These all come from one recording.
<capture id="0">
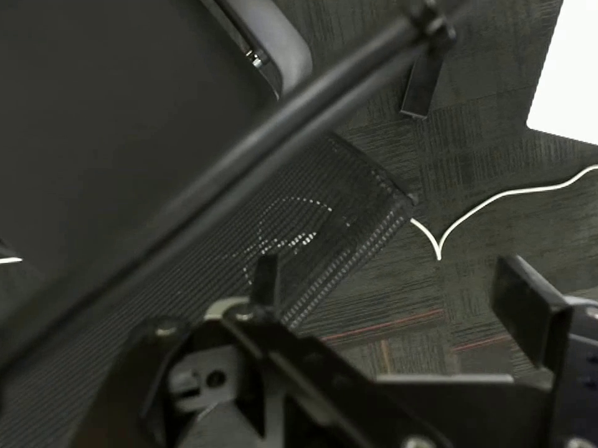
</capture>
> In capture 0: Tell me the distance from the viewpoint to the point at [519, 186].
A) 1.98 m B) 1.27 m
B
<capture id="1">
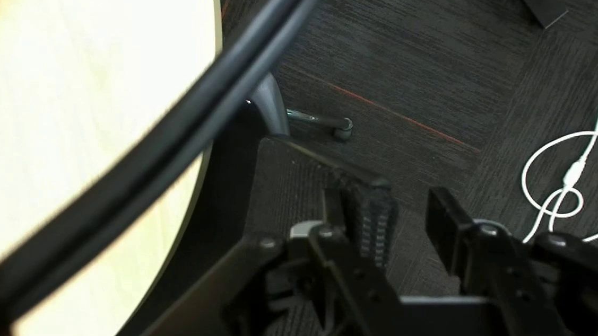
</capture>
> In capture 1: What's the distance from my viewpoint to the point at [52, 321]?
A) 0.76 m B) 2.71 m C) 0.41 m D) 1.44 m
C
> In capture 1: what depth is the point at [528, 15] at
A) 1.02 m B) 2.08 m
A
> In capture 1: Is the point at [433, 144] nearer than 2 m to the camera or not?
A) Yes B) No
A
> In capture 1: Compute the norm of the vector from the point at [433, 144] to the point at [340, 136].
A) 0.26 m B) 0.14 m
A
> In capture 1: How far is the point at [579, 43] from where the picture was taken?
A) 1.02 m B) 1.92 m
A
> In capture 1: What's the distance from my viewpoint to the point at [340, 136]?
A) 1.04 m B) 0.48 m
A
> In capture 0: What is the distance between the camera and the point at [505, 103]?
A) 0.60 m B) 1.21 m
B
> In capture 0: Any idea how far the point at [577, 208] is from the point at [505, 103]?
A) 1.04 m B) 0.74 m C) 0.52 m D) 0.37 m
D
